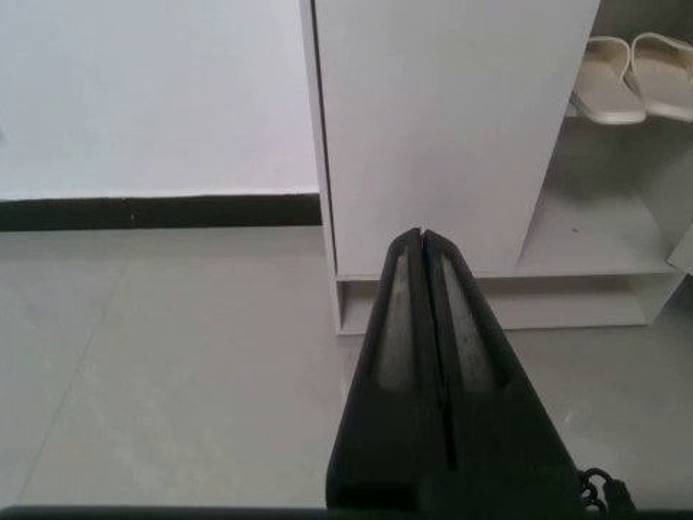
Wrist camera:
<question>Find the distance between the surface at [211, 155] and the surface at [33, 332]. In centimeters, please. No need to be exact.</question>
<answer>~37 cm</answer>
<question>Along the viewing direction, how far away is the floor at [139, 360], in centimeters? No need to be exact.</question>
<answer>~67 cm</answer>
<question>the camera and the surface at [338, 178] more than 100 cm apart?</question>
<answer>no</answer>
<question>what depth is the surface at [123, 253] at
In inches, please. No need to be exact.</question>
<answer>~32 in</answer>
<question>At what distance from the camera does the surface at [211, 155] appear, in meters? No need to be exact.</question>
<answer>~0.75 m</answer>
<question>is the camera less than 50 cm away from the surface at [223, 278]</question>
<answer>no</answer>
